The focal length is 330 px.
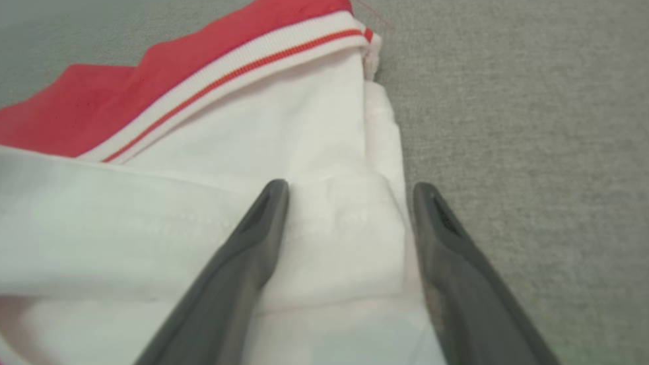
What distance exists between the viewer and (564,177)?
0.087 meters

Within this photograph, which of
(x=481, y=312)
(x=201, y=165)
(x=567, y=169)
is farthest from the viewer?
(x=201, y=165)

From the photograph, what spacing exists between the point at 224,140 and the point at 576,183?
0.361 ft

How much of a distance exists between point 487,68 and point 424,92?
0.027 meters

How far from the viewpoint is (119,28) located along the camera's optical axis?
0.215 m

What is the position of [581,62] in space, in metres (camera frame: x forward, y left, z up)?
(0.108, -0.096, 0.045)

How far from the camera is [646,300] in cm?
6.8

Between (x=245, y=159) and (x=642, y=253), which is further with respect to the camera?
(x=245, y=159)

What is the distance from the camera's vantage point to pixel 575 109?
0.322 feet

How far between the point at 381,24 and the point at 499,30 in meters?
0.053

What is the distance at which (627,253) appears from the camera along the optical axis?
0.073m

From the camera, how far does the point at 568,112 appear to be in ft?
0.322

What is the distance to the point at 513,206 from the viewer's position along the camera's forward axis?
8.7 centimetres

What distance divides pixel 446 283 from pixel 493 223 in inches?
0.93

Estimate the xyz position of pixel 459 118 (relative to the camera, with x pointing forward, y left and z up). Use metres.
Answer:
(0.107, -0.047, 0.022)

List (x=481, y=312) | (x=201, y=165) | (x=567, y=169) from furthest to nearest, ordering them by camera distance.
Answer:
(x=201, y=165) → (x=567, y=169) → (x=481, y=312)

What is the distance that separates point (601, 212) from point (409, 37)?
3.97 inches

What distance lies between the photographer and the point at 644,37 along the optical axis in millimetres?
108

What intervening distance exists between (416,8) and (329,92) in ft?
0.264

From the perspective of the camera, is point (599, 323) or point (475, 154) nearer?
point (599, 323)

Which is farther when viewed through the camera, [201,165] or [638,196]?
[201,165]

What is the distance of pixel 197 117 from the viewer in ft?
0.370

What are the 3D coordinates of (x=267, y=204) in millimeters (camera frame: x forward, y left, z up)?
(92, 16, -6)
